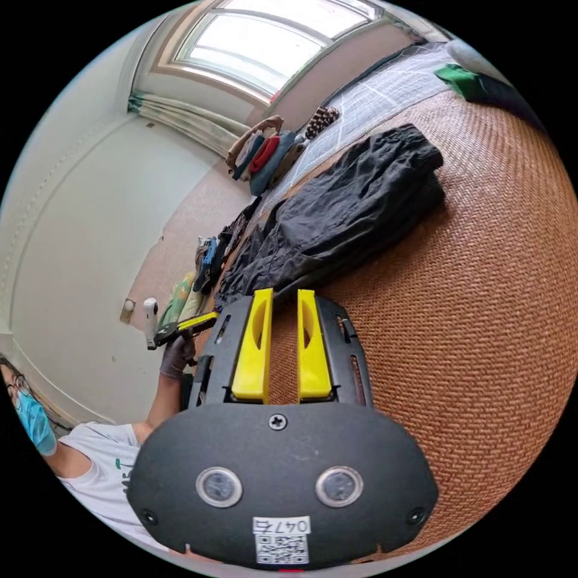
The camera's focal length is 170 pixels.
**Question:** I want to know how far the point at (407,222) is from the camera.
**Answer:** 0.229 m

**Question:** Is the point at (369,163) at a shallower depth than the point at (401,223)?
**Answer:** No

**Question:** Q: distance between the point at (369,163) and the point at (383,234)?
**Answer:** 0.179 m

**Question:** What's the depth to the point at (423,180)?
**Answer:** 0.181 m

